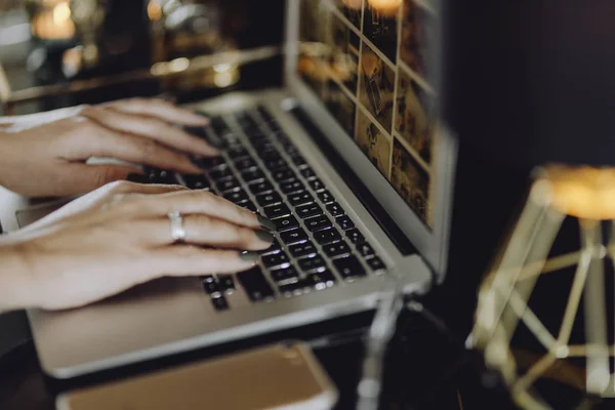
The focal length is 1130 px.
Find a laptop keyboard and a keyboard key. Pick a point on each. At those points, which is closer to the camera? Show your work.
Laptop keyboard: pixel (282, 201), depth ≈ 116.9 cm
Keyboard key: pixel (255, 284), depth ≈ 105.2 cm
Comparison: 105.2 < 116.9
Closer: keyboard key
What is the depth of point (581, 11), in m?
0.832
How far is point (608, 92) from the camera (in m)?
0.845
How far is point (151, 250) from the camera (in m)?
1.028
